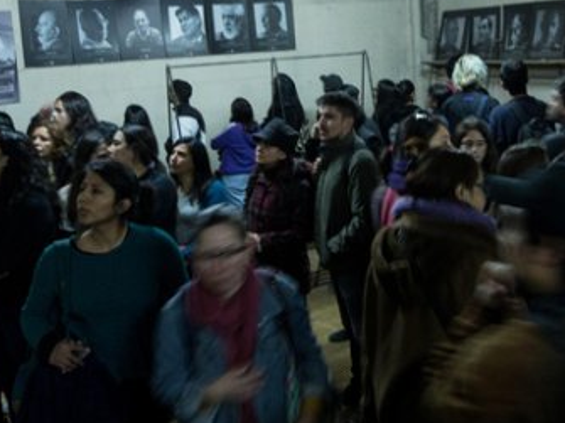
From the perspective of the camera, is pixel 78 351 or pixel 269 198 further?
pixel 269 198

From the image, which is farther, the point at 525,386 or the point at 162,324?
the point at 162,324

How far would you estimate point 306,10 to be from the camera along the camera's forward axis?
9426 mm

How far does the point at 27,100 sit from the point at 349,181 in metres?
5.60

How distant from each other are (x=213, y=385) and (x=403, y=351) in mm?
627

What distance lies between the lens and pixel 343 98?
370 cm

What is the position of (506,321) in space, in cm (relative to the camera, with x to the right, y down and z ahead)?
(63, 30, 203)

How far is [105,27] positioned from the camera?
27.4ft

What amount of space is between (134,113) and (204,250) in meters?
5.04

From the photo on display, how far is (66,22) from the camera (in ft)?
26.9

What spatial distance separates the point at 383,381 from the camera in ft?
8.48

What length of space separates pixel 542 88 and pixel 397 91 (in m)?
2.44

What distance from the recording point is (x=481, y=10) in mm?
9038

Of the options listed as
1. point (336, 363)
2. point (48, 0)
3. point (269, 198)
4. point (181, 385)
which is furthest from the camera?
point (48, 0)

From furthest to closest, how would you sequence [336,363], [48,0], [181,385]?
[48,0] → [336,363] → [181,385]

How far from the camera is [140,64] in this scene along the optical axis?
28.3 feet

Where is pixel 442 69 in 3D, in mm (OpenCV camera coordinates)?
(2226, -1961, 9894)

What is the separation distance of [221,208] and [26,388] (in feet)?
3.42

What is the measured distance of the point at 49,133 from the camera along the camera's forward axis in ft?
18.3

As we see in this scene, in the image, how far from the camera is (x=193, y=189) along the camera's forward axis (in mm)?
4222

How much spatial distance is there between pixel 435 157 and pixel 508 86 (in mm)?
3604

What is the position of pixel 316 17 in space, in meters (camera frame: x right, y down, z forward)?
(0.46, -2.55, 9.50)

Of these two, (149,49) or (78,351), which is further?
(149,49)
